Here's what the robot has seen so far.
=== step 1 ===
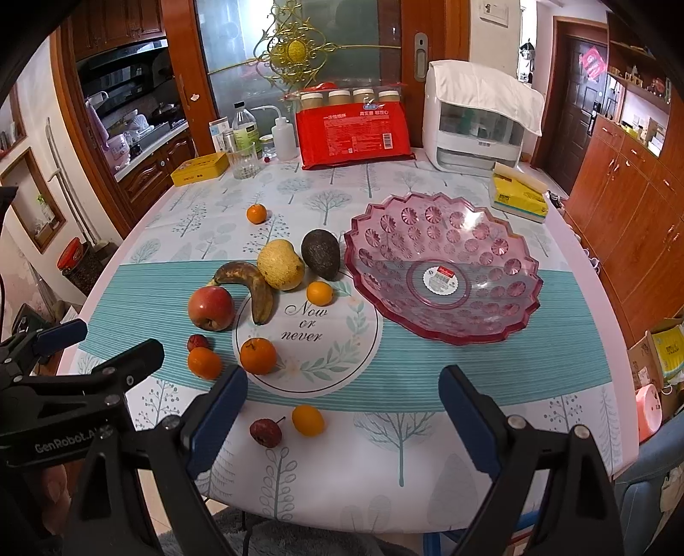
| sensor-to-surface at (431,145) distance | 549 mm |
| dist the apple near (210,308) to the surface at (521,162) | 3546 mm |
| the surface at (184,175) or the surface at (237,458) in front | The surface at (237,458) |
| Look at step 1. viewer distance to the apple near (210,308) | 305 mm |
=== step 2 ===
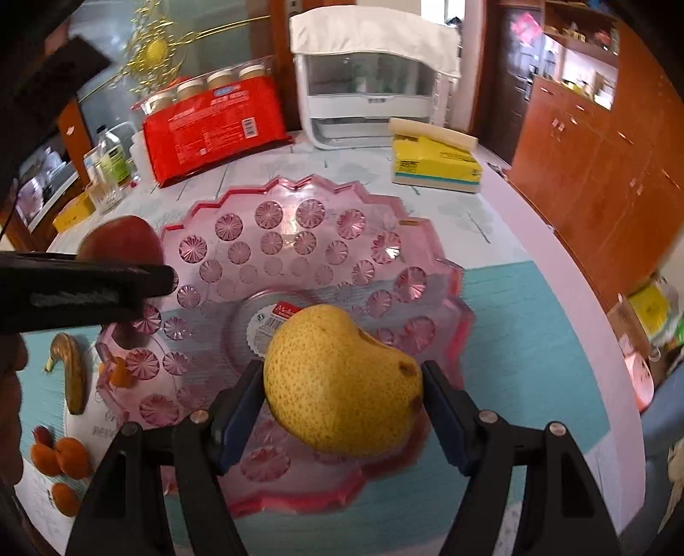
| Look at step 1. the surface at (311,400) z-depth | 280 mm |
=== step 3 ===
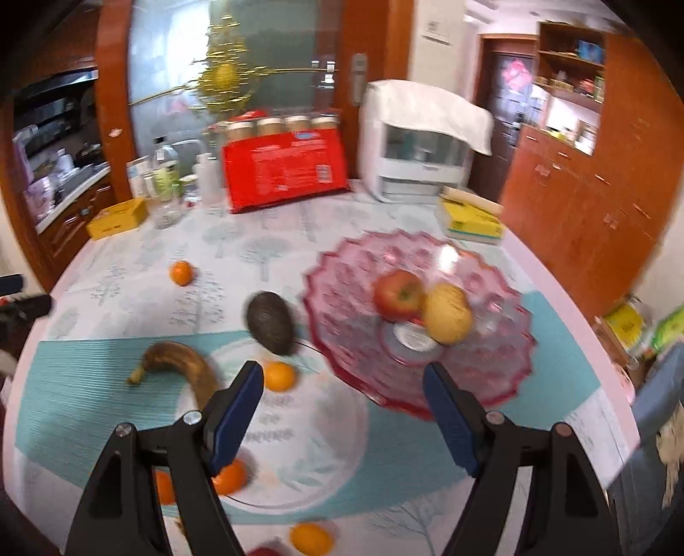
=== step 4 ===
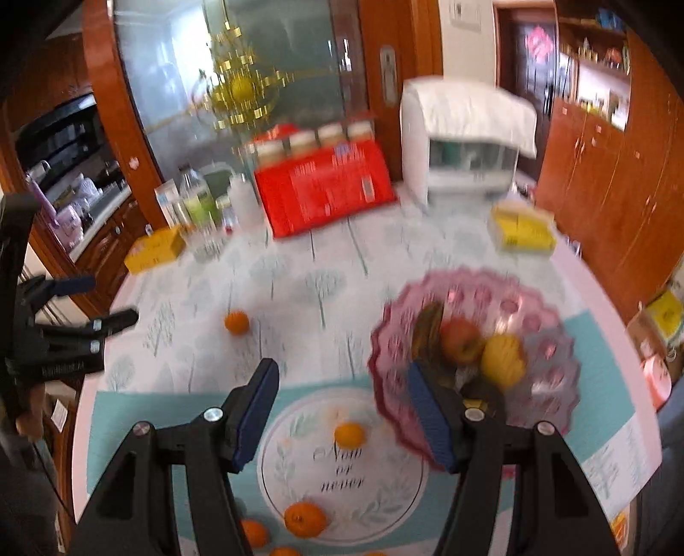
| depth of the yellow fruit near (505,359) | 255 mm |
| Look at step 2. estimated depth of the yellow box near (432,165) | 326 mm |
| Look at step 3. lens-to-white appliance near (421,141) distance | 498 mm |
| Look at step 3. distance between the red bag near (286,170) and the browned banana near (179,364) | 446 mm |
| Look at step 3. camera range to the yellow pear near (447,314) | 276 mm |
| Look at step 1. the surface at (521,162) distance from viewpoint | 2364 mm |
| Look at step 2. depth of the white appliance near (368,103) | 361 mm |
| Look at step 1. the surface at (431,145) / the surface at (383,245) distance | 377 mm |
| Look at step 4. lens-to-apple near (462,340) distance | 284 mm |
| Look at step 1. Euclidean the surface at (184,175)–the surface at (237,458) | 785 mm |
